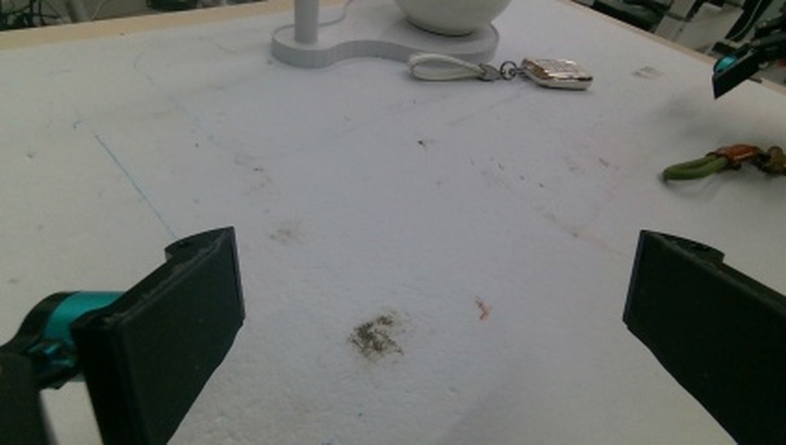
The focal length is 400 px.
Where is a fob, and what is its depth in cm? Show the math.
Pixel: (553, 73)
Edges: (525, 74), (590, 74)
Size in the image = 590 − 525 = 65 px
True size ≈ 6.7 cm
Distance = focal length × true size / size in the image = 400 × 6.7 / 65 = 41.2 cm
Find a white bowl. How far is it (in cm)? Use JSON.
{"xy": [443, 21], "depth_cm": 38.4}
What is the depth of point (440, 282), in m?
0.207
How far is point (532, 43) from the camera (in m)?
0.479
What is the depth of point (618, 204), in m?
0.280
